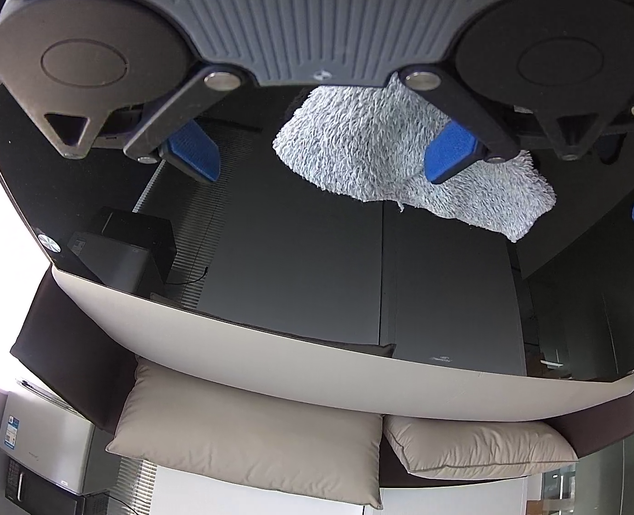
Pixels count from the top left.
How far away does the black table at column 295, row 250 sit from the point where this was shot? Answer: approximately 0.279 meters
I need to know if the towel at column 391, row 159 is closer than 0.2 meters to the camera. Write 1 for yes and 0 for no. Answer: 1
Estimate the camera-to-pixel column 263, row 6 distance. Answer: approximately 0.040 meters
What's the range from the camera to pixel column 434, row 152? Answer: approximately 0.117 meters
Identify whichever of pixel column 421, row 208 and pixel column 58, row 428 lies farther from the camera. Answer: pixel column 58, row 428
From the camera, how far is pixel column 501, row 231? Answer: approximately 0.216 meters
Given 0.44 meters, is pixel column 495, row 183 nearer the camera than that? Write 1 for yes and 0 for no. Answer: 1
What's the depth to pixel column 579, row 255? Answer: approximately 0.231 meters
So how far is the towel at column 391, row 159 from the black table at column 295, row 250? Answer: approximately 0.134 meters
